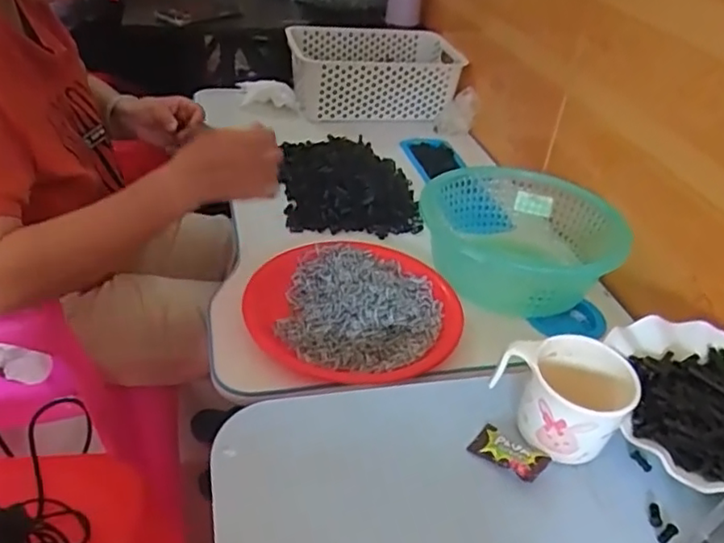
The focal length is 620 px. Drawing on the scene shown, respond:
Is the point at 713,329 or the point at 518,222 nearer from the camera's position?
the point at 713,329

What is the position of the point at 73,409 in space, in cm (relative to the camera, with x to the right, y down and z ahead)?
(-41.3, 19.8, 88.9)

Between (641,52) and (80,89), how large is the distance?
2.511ft

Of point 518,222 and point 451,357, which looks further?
point 518,222

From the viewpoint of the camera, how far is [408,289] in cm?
70.9

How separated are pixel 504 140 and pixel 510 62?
12.9cm

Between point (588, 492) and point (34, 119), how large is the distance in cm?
77.8

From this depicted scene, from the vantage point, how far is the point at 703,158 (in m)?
0.629

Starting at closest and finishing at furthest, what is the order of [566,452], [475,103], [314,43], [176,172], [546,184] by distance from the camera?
[566,452] → [176,172] → [546,184] → [475,103] → [314,43]

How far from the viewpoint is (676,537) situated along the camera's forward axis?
1.406 feet

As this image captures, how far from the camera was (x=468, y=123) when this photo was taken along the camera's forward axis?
1108 millimetres

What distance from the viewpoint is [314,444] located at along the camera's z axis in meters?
0.464

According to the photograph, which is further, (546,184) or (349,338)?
(546,184)

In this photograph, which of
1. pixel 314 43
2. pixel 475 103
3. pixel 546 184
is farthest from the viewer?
pixel 314 43

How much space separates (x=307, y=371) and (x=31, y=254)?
0.326 m

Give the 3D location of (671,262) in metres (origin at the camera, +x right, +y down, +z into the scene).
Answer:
(0.339, -0.010, 0.680)

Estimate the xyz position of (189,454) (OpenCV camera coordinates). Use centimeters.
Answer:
(-37.7, 40.2, 136.2)

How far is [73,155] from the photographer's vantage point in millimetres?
858

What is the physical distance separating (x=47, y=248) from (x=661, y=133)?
27.76 inches

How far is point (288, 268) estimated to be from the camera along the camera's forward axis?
72.9cm

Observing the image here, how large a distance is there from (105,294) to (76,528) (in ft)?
1.132

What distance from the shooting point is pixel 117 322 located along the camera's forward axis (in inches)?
34.37

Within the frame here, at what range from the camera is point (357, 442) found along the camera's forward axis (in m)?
0.464
